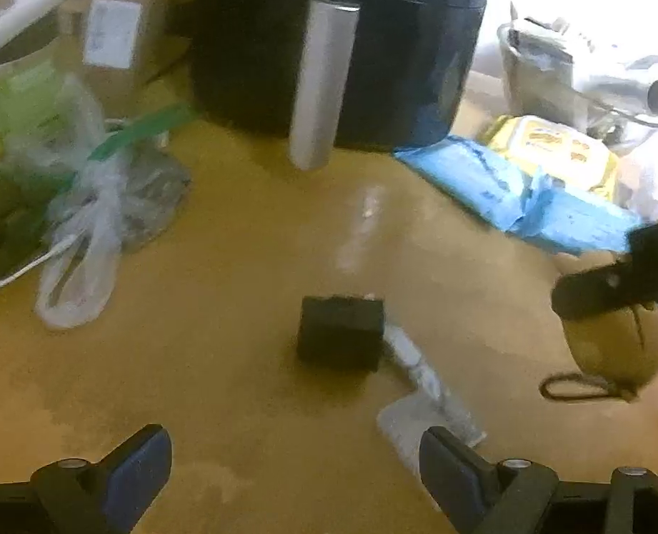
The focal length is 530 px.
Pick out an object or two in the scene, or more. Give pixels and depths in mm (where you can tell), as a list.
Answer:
- clear wrapper (426, 417)
- case (616, 343): 200 mm

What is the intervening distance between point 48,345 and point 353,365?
0.594 ft

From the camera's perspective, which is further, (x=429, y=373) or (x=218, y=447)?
(x=429, y=373)

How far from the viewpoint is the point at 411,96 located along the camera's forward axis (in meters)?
0.435

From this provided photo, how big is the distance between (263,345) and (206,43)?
10.56 inches

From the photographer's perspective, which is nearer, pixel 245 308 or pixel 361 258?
pixel 245 308

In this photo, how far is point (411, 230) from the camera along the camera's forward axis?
16.10 inches

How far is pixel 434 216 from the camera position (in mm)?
427

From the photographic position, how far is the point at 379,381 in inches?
12.14

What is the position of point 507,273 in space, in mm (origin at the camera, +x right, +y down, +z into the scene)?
(138, 3, 396)

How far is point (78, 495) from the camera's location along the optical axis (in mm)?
81

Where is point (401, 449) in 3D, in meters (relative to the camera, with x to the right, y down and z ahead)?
(0.040, 0.099, 0.276)

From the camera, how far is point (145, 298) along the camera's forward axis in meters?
0.320

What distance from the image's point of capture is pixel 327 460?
268 millimetres

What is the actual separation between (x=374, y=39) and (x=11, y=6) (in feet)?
0.912

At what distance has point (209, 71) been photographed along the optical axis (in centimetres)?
43.3

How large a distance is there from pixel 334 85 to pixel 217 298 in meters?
0.166

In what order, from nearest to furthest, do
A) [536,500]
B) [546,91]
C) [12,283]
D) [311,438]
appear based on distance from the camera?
[536,500] → [311,438] → [12,283] → [546,91]
